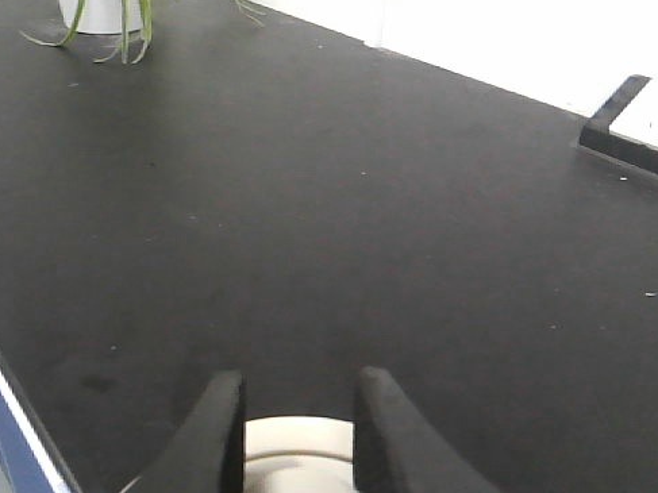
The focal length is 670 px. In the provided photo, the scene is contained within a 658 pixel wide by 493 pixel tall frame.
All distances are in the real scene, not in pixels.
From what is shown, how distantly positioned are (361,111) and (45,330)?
0.524 metres

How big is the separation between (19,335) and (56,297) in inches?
1.88

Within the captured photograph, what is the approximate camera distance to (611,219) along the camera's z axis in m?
0.656

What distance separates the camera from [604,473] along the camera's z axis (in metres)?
0.397

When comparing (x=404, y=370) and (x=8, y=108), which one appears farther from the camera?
(x=8, y=108)

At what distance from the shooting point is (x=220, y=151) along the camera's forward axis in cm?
75.1

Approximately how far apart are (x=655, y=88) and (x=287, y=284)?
1.672 ft

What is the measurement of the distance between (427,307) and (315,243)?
0.404 ft

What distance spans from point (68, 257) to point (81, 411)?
0.186 meters

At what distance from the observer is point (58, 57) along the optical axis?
3.332 feet

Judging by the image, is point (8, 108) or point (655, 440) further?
point (8, 108)

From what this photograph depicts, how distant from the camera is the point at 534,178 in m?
0.725

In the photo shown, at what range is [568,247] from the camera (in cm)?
61.0

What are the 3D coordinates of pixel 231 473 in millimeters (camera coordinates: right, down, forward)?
(-14, 33, 95)

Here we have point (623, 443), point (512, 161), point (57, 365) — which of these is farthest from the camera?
point (512, 161)

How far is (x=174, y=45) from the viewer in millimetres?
1095

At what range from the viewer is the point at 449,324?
0.506 metres

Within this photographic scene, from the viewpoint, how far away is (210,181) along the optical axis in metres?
0.687

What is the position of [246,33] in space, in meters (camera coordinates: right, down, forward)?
(-0.145, -0.375, 1.173)

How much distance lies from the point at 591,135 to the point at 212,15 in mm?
771

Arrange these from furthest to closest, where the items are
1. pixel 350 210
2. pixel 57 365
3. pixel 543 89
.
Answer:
1. pixel 543 89
2. pixel 350 210
3. pixel 57 365

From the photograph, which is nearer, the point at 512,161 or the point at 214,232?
the point at 214,232

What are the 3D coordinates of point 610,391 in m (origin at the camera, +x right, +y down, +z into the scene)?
(0.186, 0.096, 0.457)
